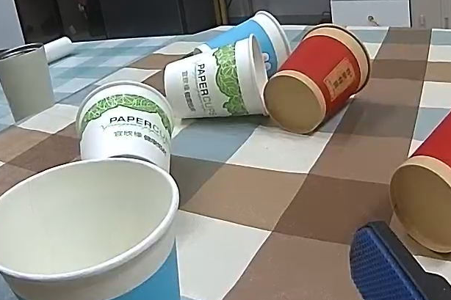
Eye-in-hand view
Query: A tight bounding box around the blue-and-white paper cup located at (84, 238) must grow to also include the red cup located at (329, 62). Which side edge has to be pushed outward, the right or left one?
Result: right
Query: In a per-half count of items, which half's total, right or left, does the blue-and-white paper cup located at (84, 238) add to?
Result: left
Query: Sorting objects by depth in ascending order, with depth measured from the camera, which comes last, the red cup located at (329, 62) or the blue-and-white paper cup located at (84, 238)?
Result: the red cup
